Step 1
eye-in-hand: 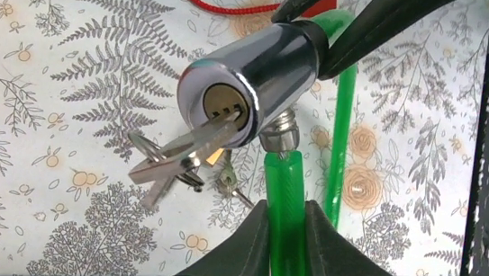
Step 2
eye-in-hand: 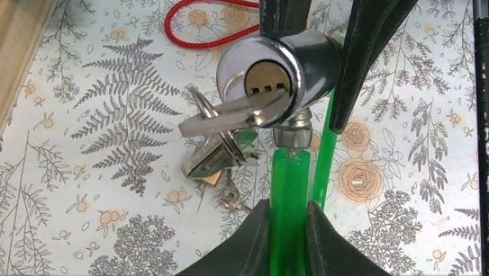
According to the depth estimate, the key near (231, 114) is 8.8 cm from the camera.
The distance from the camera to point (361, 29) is 11.2 cm.
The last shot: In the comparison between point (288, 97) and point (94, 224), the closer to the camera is point (288, 97).
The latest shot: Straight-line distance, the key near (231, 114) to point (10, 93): 36.7 cm.
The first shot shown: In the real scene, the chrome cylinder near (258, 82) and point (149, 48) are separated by 27.1 cm, point to point.
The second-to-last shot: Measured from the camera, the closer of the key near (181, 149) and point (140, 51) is the key near (181, 149).
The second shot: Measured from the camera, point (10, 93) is 38.7 cm away.
